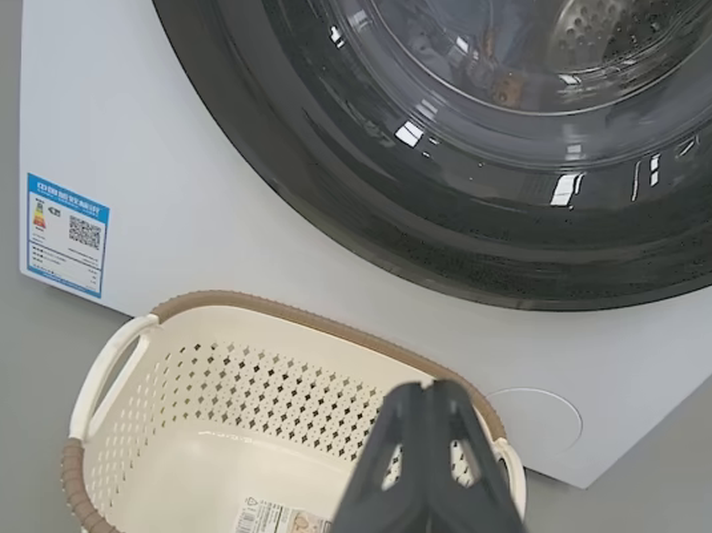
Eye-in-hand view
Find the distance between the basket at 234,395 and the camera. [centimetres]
The basket at 234,395 sits about 56.1 cm away.
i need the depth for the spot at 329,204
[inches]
The spot at 329,204 sits about 17.2 in away.
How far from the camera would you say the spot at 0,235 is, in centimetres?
64.3 cm from the camera.
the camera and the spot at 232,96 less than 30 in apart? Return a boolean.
True
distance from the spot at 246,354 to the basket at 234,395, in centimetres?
Best guess: 4.6 cm.
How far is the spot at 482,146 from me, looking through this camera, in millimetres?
Depth: 433 mm.
